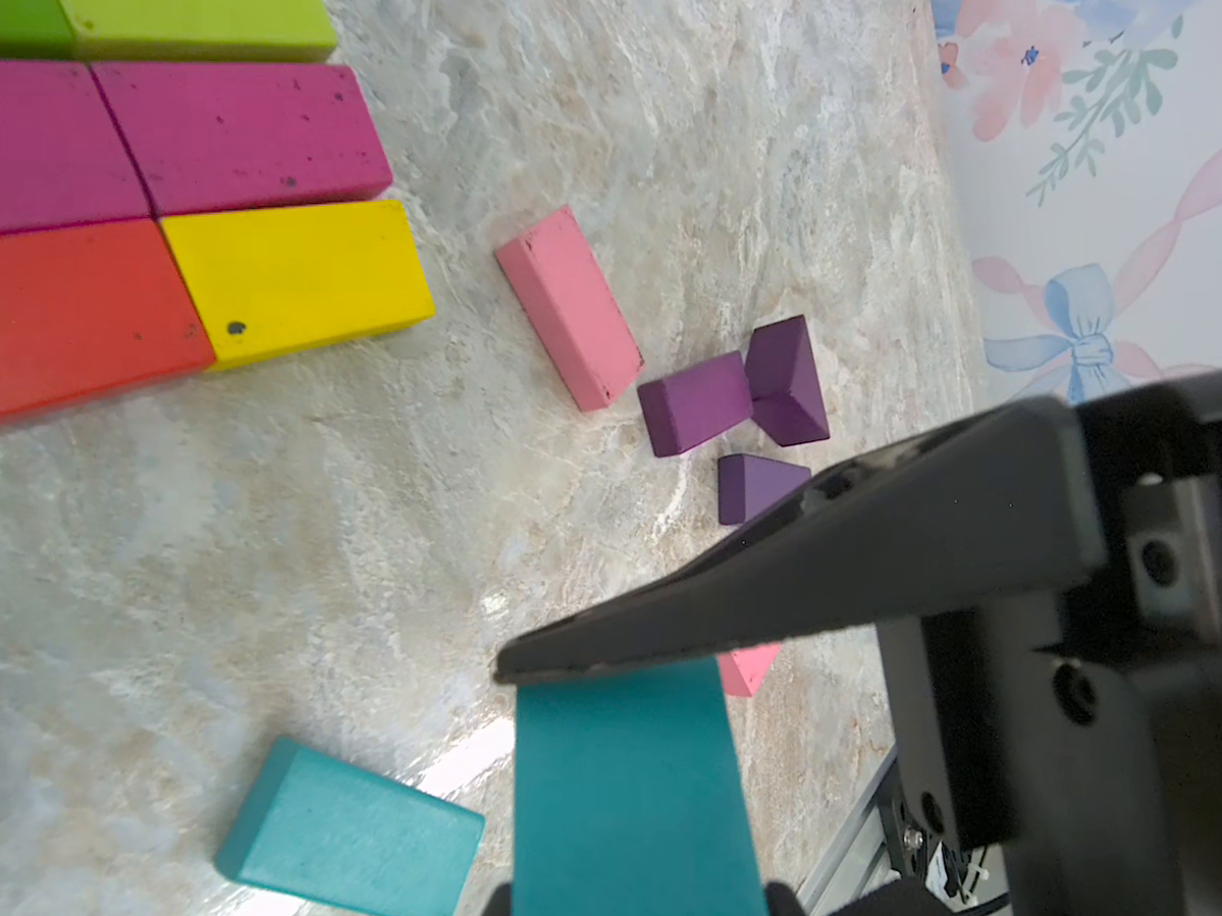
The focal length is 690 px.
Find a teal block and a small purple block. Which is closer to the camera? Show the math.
Teal block: at (337, 836), depth ≈ 16.6 cm
Small purple block: at (697, 402), depth ≈ 28.1 cm
Depths: 16.6 < 28.1
Answer: teal block
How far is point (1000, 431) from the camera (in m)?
0.080
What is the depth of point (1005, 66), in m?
0.581
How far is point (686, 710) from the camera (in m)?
0.096
